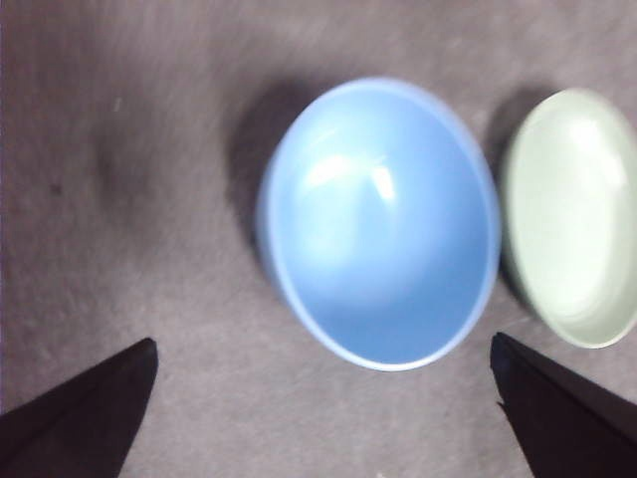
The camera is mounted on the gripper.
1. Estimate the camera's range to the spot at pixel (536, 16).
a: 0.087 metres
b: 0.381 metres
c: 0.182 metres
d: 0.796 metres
b
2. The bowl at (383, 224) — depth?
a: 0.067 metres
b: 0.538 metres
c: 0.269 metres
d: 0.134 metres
c
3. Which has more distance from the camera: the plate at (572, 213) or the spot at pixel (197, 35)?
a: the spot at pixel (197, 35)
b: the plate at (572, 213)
b
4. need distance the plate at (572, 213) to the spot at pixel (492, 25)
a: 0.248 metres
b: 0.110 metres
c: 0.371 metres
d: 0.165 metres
d
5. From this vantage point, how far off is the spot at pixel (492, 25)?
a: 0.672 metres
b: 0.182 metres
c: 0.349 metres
c
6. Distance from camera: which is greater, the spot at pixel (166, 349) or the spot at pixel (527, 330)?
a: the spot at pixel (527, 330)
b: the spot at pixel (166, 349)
a
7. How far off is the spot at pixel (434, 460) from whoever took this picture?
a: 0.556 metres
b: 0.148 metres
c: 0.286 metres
c
